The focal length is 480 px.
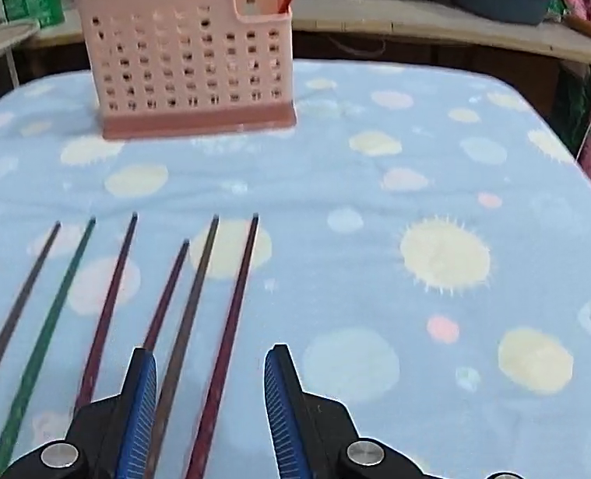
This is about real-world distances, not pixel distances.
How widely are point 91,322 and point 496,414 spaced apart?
22.4cm

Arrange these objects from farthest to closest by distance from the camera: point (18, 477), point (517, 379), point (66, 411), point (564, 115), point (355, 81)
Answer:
point (564, 115) → point (355, 81) → point (517, 379) → point (66, 411) → point (18, 477)

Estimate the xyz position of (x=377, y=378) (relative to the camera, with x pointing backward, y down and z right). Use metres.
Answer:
(-0.232, 0.068, 0.042)

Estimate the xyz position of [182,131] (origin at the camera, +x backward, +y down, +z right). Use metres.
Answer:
(-0.432, -0.100, -0.103)

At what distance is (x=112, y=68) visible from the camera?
0.39m

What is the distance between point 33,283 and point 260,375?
6.37 inches

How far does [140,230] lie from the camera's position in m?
0.32

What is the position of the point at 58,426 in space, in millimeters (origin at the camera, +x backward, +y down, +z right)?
(-201, 92, -112)

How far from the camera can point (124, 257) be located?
29.5 centimetres

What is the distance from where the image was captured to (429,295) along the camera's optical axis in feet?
0.91

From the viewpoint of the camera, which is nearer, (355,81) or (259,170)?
(259,170)

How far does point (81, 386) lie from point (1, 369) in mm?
52

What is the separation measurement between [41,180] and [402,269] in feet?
0.99

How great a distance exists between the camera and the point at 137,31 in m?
0.37

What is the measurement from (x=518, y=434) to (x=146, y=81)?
0.39m

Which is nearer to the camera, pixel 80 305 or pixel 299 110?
pixel 80 305

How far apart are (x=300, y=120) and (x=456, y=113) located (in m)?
0.17

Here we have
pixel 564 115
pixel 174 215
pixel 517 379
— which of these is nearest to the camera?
pixel 517 379

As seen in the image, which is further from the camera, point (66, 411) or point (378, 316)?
point (378, 316)

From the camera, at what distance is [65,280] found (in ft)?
0.92

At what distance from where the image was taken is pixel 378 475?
0.07 metres

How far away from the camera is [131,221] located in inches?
12.89

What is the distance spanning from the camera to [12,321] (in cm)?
25.0
